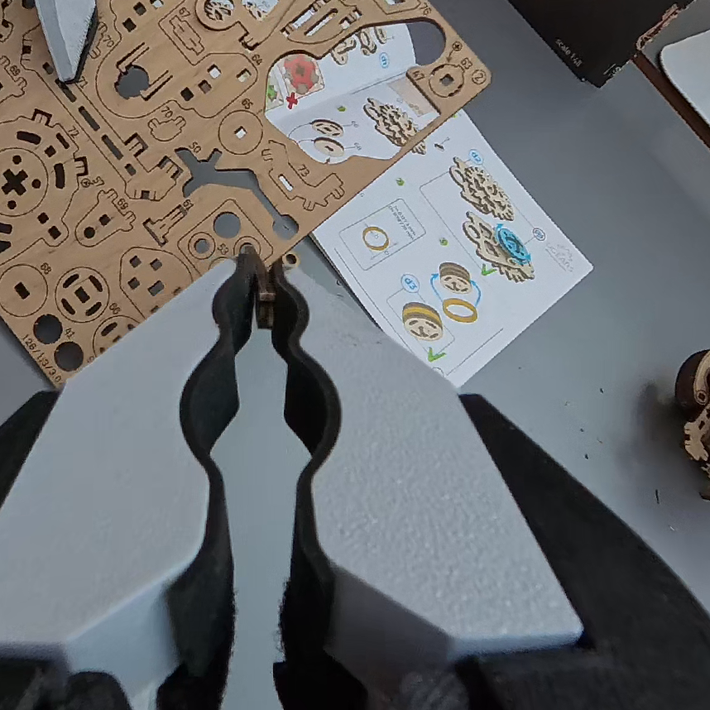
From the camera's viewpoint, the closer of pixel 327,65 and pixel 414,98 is pixel 414,98.
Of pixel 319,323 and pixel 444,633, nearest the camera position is pixel 444,633.
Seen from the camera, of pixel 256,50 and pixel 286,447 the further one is pixel 286,447.
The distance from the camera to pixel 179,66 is 216 mm.
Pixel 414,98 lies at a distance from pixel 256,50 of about 55 mm.
